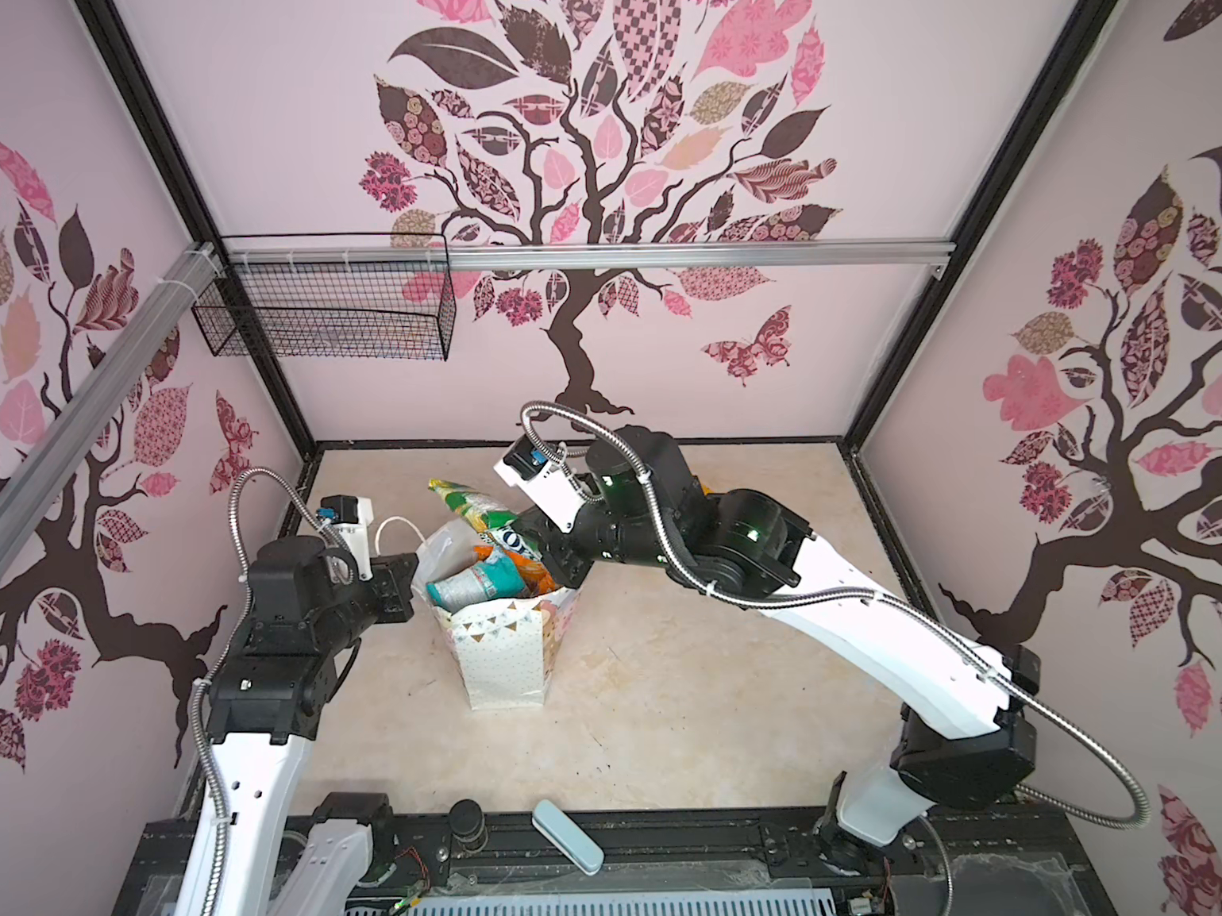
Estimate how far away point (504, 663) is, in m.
0.77
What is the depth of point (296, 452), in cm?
122.1
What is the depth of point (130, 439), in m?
0.75
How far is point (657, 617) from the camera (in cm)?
98.0
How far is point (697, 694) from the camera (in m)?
0.90
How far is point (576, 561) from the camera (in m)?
0.55
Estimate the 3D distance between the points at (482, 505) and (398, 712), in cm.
44.9
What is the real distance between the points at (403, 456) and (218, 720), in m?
0.84
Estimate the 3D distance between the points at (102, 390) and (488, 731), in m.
0.67
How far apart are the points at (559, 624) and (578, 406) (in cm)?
57.8
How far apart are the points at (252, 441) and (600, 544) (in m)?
0.82
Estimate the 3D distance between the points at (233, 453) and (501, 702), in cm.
62.5
